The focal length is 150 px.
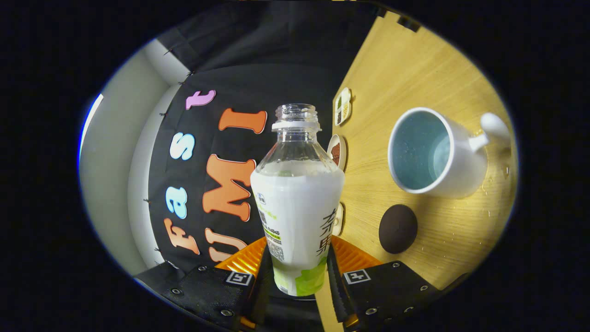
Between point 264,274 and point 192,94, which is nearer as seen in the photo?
point 264,274

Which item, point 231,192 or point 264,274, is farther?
point 231,192

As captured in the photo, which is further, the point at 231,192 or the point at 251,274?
the point at 231,192

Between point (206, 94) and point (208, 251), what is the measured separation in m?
1.19

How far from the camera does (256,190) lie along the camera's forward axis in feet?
0.28

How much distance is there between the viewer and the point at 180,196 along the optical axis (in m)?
0.69

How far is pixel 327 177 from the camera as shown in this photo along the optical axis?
79mm

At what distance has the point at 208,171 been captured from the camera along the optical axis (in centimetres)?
69.7

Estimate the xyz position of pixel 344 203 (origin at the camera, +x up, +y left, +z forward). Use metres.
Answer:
(-0.108, -0.136, 0.428)

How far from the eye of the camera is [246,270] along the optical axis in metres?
0.07

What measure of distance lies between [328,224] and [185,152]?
0.97 metres

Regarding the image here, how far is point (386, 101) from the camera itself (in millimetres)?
258

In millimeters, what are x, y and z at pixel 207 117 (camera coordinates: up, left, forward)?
(382, 561, 751)

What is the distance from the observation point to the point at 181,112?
2.563 feet

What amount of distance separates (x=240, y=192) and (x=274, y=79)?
2.618 feet

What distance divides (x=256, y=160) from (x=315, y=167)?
66.1cm

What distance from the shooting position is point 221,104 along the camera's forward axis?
0.76 meters

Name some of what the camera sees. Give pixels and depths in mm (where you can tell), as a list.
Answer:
- bottle (297,203): 76 mm
- wooden tabletop (415,69)
- cup (438,154)
- coaster (398,229): 172 mm
